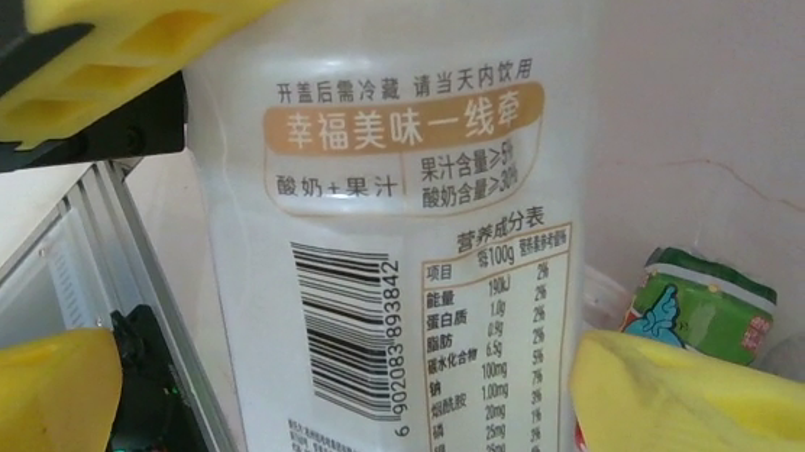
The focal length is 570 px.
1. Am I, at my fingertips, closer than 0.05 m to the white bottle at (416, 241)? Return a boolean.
true
